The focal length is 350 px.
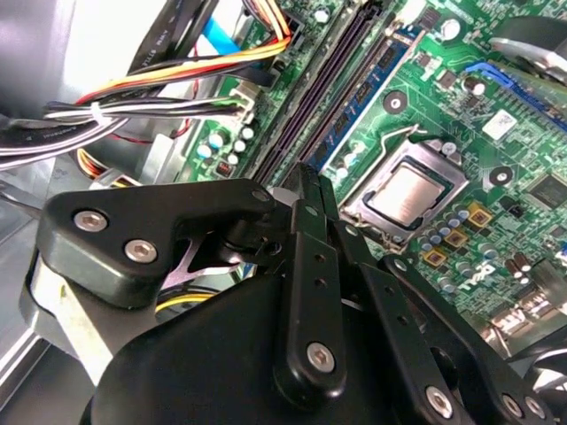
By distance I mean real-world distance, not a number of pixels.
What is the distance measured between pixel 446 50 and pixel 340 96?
0.172 feet

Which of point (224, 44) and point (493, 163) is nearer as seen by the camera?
point (224, 44)

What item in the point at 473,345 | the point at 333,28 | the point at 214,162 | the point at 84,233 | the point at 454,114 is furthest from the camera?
the point at 214,162

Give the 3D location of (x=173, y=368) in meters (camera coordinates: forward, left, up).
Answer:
(0.058, 0.018, -0.027)

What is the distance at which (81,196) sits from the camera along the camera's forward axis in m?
0.079

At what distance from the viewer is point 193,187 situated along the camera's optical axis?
0.343ft

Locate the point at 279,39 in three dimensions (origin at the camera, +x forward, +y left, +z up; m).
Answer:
(0.140, 0.001, 0.068)

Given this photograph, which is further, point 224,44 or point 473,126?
point 473,126

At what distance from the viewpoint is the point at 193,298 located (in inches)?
8.52

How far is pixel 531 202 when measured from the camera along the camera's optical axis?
200mm

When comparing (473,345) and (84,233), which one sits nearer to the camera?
(84,233)

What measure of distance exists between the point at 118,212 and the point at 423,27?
136 millimetres

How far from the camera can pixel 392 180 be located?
19.6 centimetres

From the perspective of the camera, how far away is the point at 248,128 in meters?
0.181

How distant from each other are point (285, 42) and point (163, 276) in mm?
110

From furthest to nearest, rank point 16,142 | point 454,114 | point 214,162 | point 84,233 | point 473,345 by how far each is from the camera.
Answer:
point 214,162
point 454,114
point 16,142
point 473,345
point 84,233

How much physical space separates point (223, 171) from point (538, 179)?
17.5 centimetres

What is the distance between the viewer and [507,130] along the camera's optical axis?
18.0cm

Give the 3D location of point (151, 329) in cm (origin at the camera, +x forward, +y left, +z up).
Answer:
(6.5, 2.4, -2.3)

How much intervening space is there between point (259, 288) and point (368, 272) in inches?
1.36

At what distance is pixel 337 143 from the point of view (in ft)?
0.626

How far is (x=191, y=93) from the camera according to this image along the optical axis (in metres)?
0.196

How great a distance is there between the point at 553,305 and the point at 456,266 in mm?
55
